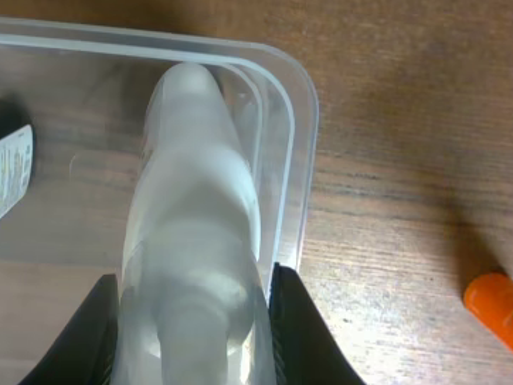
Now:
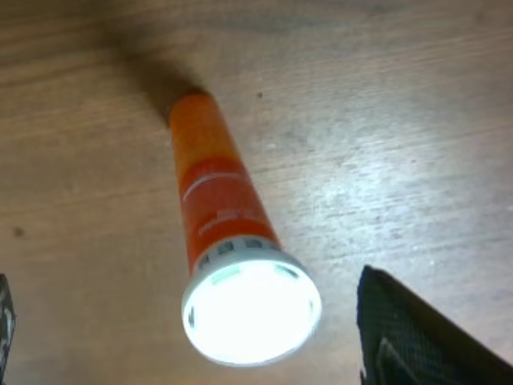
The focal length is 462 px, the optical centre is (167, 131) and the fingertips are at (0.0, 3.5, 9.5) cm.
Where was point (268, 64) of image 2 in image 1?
out of view
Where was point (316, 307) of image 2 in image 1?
out of view
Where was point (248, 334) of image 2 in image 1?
out of view
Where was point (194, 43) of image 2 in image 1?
out of view
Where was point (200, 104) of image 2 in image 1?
[509, 284]
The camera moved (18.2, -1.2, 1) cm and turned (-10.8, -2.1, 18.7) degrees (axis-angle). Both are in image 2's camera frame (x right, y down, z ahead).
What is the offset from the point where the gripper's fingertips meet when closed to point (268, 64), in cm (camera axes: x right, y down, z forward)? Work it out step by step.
Match in image 1: out of view, so can't triangulate
Depth by eye ~ 23.0 cm
Right of the camera = (x - centre x) * depth / focal length = (268 - 167) * 23.0 / 462 = 5.0 cm
Down from the camera = (y - centre y) * depth / focal length = (64 - 131) * 23.0 / 462 = -3.3 cm
Offset = (right, down, depth) - fingertips = (5.0, -3.3, 23.0) - (0.0, 3.5, 9.5) = (5.0, -6.8, 13.5) cm
Would the fingertips close on that exact spot? no
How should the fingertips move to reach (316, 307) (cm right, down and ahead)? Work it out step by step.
Match in image 1: out of view, so can't triangulate
Depth by eye ~ 11.1 cm
Right of the camera = (x - centre x) * depth / focal length = (316 - 167) * 11.1 / 462 = 3.6 cm
Down from the camera = (y - centre y) * depth / focal length = (307 - 131) * 11.1 / 462 = 4.2 cm
Offset = (right, down, depth) - fingertips = (3.6, 4.2, 11.1) - (0.0, 3.5, 9.5) = (3.6, 0.7, 1.6) cm
Would the fingertips close on that exact spot? maybe
